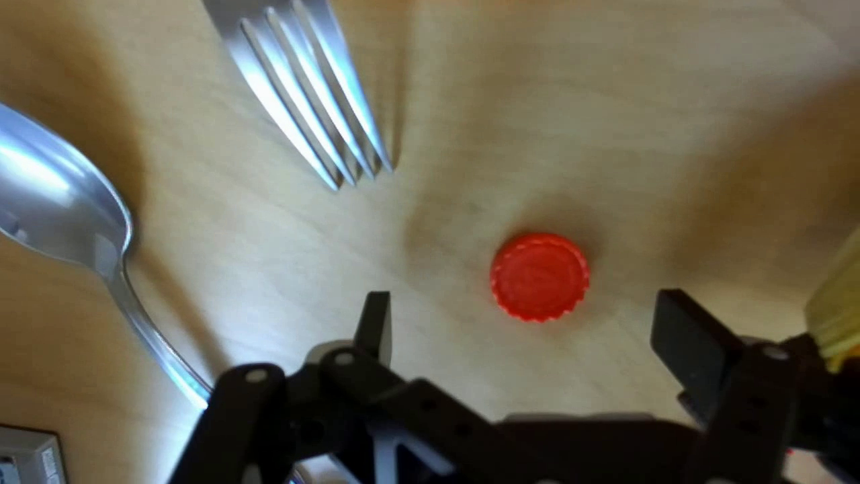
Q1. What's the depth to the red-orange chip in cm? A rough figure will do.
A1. about 16 cm

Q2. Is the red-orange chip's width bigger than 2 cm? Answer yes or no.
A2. yes

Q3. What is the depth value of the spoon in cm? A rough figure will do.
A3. about 15 cm

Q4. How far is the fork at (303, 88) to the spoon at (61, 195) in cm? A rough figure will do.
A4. about 8 cm

